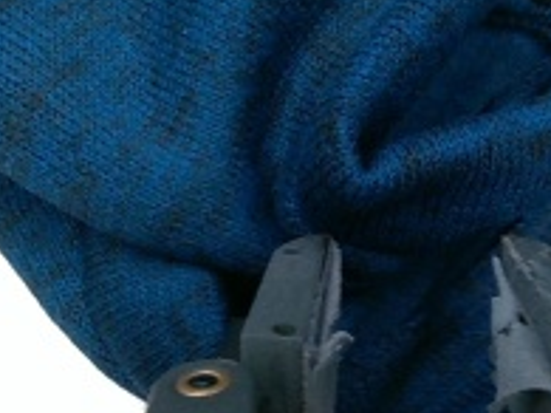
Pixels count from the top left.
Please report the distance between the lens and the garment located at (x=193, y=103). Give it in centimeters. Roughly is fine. About 10 cm
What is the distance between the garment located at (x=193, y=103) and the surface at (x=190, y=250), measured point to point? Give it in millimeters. About 23 mm
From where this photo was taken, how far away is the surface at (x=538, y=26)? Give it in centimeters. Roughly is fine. About 12 cm
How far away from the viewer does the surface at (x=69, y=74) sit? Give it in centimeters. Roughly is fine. About 9 cm
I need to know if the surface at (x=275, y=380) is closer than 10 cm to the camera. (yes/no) Yes
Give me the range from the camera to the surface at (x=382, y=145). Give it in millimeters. About 102 mm
